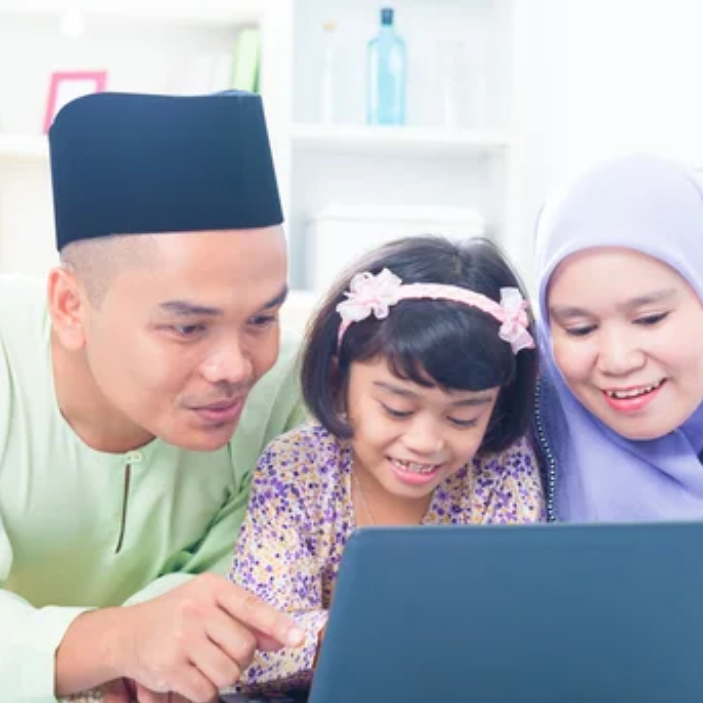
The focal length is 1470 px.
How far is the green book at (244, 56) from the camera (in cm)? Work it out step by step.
Edges: (249, 27), (244, 91)
Real size ≈ 20.0 cm
Size in pixels = √((249 - 244)² + (91 - 27)²) = 64 px
Depth = focal length × real size / size in pixels = 1470 × 20.0 / 64 = 459.4 cm
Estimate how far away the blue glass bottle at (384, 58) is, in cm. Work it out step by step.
Edges: (387, 5), (386, 125)
Real size ≈ 39.0 cm
Size in pixels = √((387 - 386)² + (125 - 5)²) = 120 px
Depth = focal length × real size / size in pixels = 1470 × 39.0 / 120 = 477.8 cm
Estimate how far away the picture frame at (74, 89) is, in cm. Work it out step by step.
Edges: (43, 122), (107, 73)
Real size ≈ 25.6 cm
Size in pixels = √((107 - 43)² + (122 - 73)²) = 81 px
Depth = focal length × real size / size in pixels = 1470 × 25.6 / 81 = 464.6 cm
